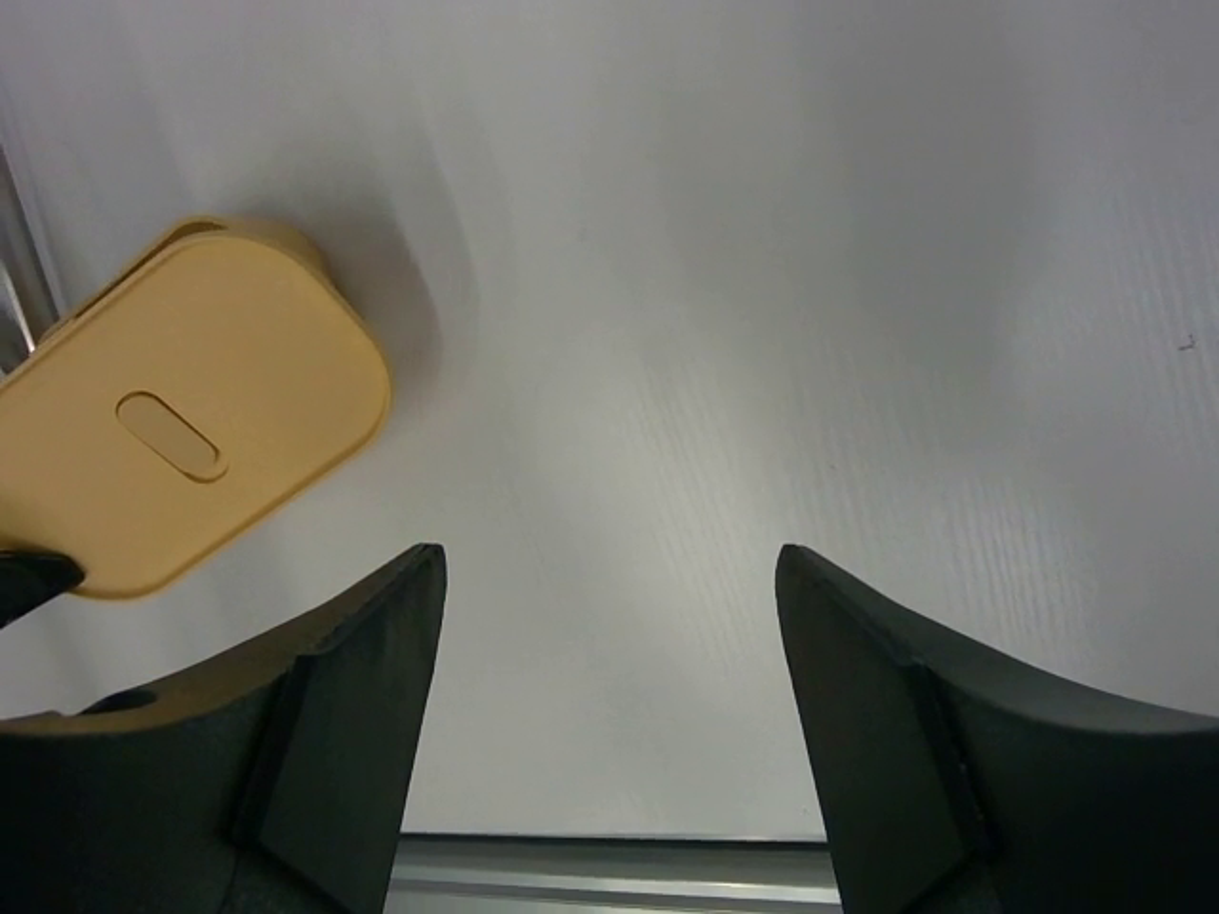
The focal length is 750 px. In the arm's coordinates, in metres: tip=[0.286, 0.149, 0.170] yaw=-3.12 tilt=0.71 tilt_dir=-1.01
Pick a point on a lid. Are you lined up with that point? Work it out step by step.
Lid: pixel (191, 429)
Where the gripper would land if lowered straight down: (776, 410)
Offset right in the picture ≈ -0.214 m
Offset up in the picture ≈ -0.007 m
Picture right, in the arm's axes = (cos(yaw), sin(yaw)) = (cos(-3.12), sin(-3.12)) = (-1.000, -0.022)
Picture up, in the arm's axes = (-sin(yaw), cos(yaw)) = (0.022, -1.000)
Move = offset right × picture right + offset up × picture up = -0.214 × (-1.000, -0.022) + (-0.007) × (0.022, -1.000) = (0.214, 0.012) m
New position = tip + move = (0.286, 0.149) + (0.214, 0.012) = (0.500, 0.161) m
Length of the move = √(0.214² + 0.012²) = 0.214 m
Lined up (within 0.02 m)? 0.214 ≥ 0.02, so no
